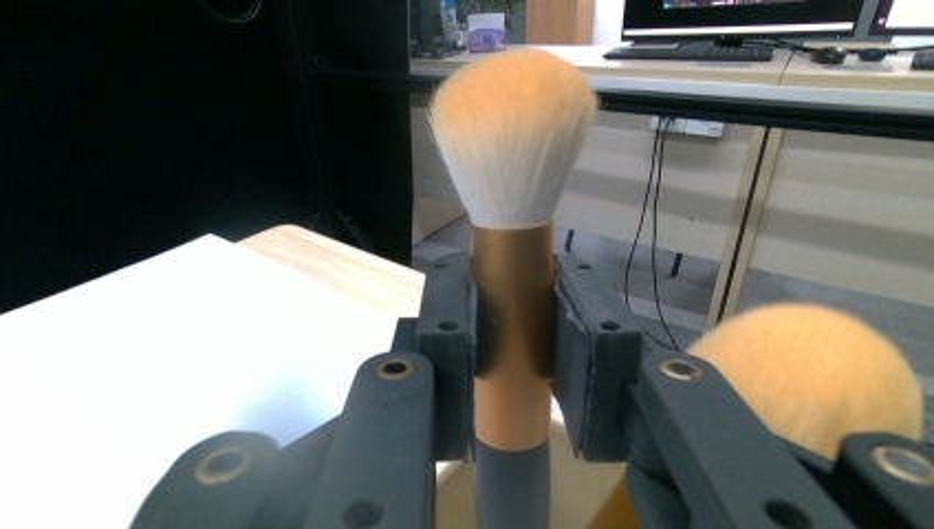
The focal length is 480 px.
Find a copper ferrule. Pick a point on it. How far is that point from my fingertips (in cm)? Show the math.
Where the fingertips would meet: at (504, 291), depth ≈ 11.2 cm
Copper ferrule: at (514, 261), depth ≈ 9.0 cm
Ahead = object depth − fingertip depth = 9.0 − 11.2 = -2.2 cm
Right of the fingertips ≈ 0.0 cm
Down from the fingertips ≈ -0.7 cm
Distance = √(ahead² + right² + down²) = √((-2.2)² + 0.0² + (-0.7)²) = 2.3 cm
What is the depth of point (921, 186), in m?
0.990
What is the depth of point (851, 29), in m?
1.199
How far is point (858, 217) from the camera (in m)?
1.079
